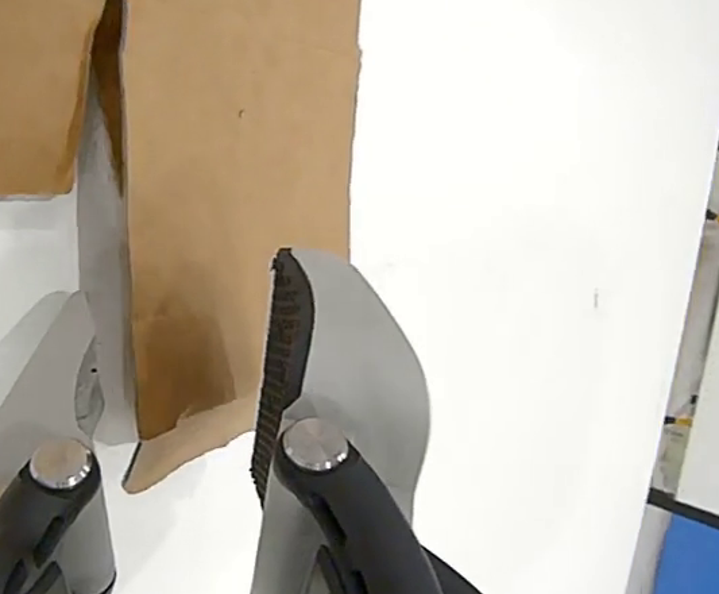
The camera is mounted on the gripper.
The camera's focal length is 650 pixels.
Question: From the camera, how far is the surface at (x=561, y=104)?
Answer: Somewhere near 28.1 cm.

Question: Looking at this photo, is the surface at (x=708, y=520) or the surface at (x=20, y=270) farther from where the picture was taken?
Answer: It would be the surface at (x=708, y=520).

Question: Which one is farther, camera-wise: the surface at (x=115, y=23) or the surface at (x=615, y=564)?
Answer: The surface at (x=615, y=564), by depth.

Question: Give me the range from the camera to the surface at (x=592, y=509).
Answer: Somewhere near 39.9 cm.

